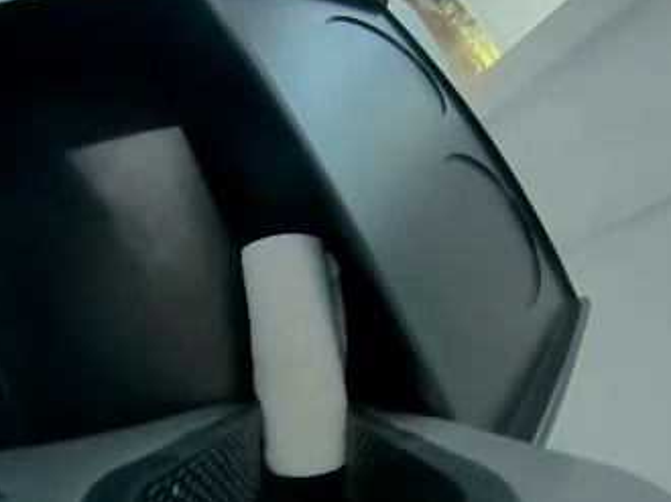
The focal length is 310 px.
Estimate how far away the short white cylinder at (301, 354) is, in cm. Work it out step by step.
Physical size: about 2.9 cm
Opposite edges: (253, 361), (340, 350)
Apparent size = sqrt((340 - 253)^2 + (361 - 350)^2) = 88 px
Distance = focal length * physical size / apparent size = 310 * 2.9 / 88 = 10.2 cm
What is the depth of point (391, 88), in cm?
14.0
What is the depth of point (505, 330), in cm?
11.2
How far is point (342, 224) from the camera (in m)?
0.095
